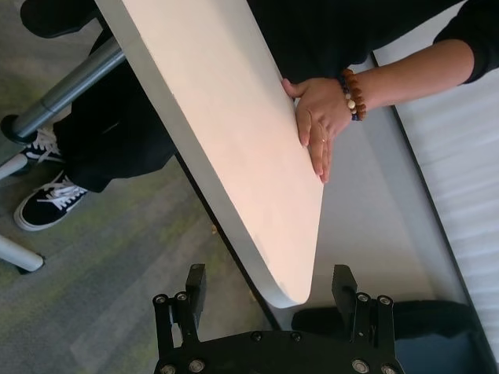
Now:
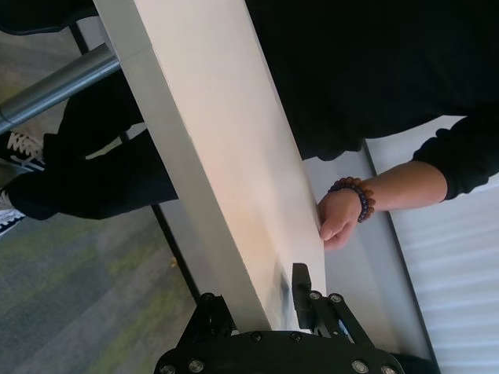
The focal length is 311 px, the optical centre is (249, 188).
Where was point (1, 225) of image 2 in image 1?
[70, 200]
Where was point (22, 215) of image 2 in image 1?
[85, 190]
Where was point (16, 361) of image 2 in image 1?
[97, 310]
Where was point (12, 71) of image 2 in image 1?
[57, 65]
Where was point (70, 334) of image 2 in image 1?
[135, 291]
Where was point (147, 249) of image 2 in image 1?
[189, 218]
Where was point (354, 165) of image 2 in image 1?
[381, 121]
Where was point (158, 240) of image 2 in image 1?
[198, 210]
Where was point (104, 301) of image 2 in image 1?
[158, 264]
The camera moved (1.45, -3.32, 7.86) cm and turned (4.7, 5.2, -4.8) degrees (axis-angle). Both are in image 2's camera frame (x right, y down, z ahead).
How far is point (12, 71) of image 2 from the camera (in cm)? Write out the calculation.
Match in image 1: (57, 65)
Lens distortion: small
Corrected for the turn = (57, 65) rotated by (-4.7, -5.2, 4.8) degrees = (33, 70)
Parallax in x = 33 - 12 = 21 px
Pixels from centre = 33 - 249 = -216 px
Depth = (focal length * move right - pixels from centre * move ahead) / parallax = (311 * 1.45 - (-216) * 7.86) / 21 = (450.95 - (-1697.76)) / 21 = 2148.71 / 21 = 102.3 cm
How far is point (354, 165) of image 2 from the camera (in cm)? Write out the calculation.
Match in image 1: (381, 121)
Lens distortion: small
Corrected for the turn = (381, 121) rotated by (-4.7, -5.2, 4.8) degrees = (351, 159)
Parallax in y = 159 - 165 = -6 px, too small to triangulate
Depth: about 124.1 cm
